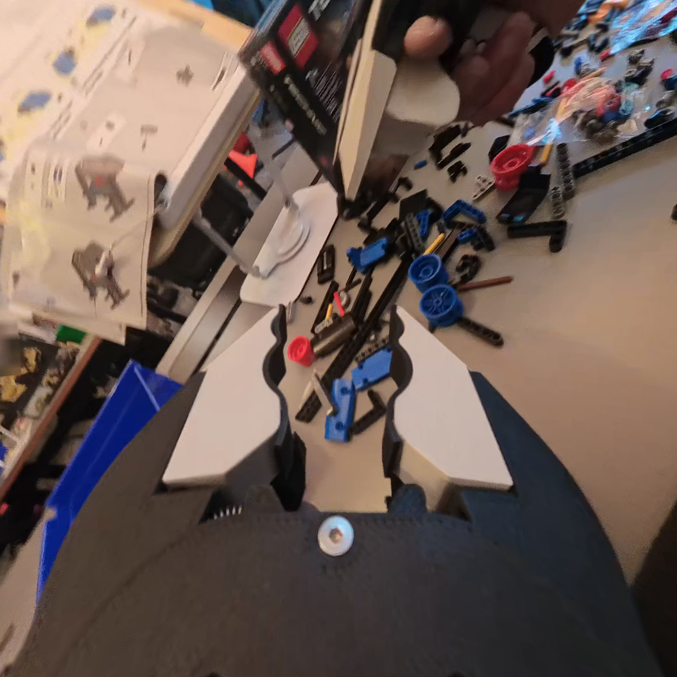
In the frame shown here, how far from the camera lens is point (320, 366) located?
315 millimetres

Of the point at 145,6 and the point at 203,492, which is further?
the point at 145,6

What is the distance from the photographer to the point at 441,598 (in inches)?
1.66

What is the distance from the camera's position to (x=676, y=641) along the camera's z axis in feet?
0.362

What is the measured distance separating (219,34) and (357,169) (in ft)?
1.195

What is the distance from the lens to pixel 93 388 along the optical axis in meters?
1.579

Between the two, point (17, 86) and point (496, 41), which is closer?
point (496, 41)

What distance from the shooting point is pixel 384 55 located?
0.138m

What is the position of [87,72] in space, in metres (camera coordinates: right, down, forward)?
(-0.280, -0.295, 0.317)

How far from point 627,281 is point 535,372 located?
0.258ft

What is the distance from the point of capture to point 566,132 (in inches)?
9.51

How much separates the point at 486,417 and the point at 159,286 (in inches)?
149.97

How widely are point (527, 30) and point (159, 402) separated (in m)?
0.400

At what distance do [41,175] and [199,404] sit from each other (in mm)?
356

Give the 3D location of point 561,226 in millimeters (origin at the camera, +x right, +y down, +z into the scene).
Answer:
(166, -83, 212)

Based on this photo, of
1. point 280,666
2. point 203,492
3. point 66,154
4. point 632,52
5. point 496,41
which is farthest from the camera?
point 66,154

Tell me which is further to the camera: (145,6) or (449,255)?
(145,6)

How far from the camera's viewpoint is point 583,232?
0.678ft

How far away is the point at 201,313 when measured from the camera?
579mm

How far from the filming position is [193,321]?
587 millimetres

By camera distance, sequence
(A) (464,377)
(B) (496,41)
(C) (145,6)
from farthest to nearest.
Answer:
(C) (145,6) → (B) (496,41) → (A) (464,377)

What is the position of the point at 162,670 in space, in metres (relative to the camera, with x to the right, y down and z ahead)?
(-0.023, 0.043, 0.036)

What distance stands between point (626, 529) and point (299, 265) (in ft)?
1.297
